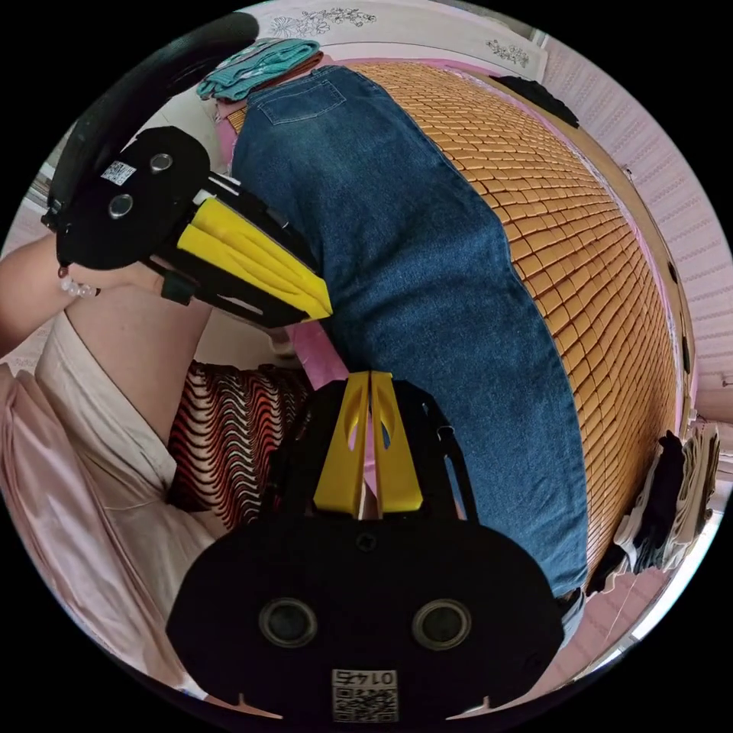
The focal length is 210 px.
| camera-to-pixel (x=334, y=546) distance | 4.3 centimetres |
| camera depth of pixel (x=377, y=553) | 4.1 centimetres |
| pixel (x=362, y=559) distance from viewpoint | 4.0 centimetres |
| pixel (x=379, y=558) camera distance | 4.0 centimetres |
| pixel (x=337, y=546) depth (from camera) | 4.3 centimetres |
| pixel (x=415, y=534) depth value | 4.5 centimetres |
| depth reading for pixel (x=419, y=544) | 4.3 centimetres |
